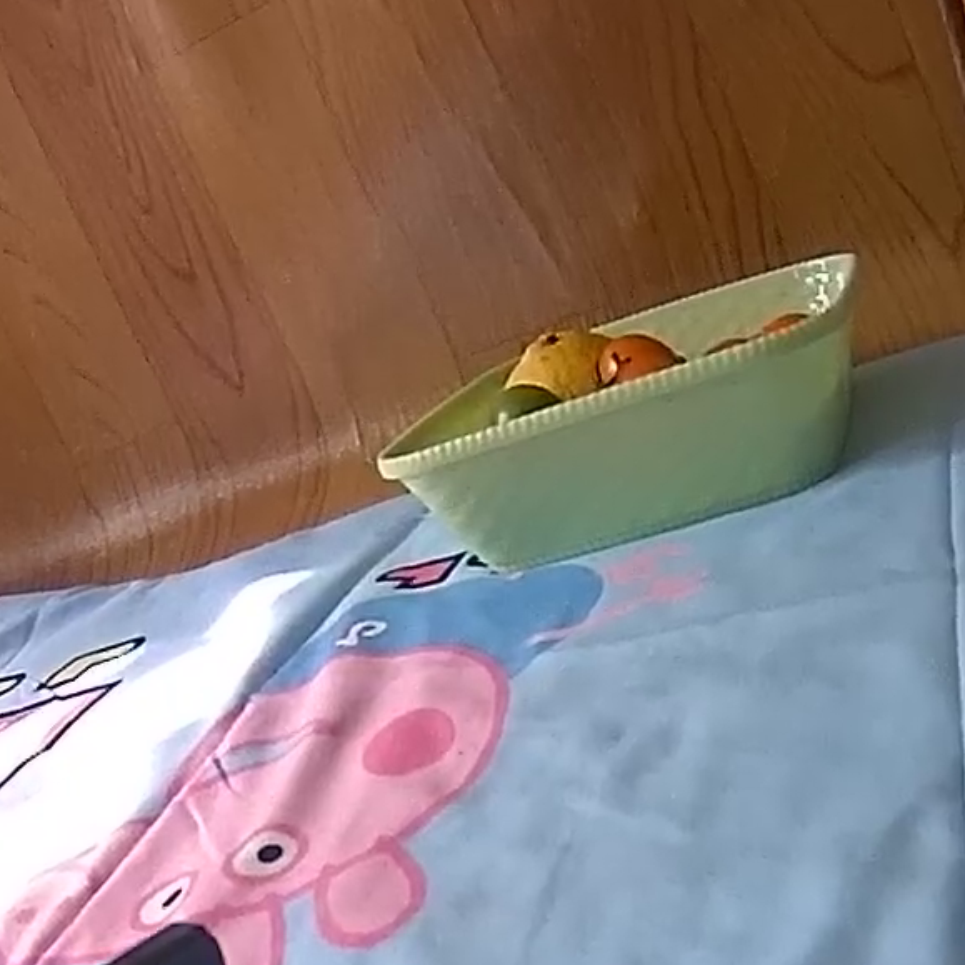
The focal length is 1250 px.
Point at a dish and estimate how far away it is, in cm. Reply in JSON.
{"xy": [632, 450], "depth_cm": 39.8}
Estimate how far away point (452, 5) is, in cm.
52.2
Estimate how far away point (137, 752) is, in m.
0.42
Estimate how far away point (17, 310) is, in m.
0.67
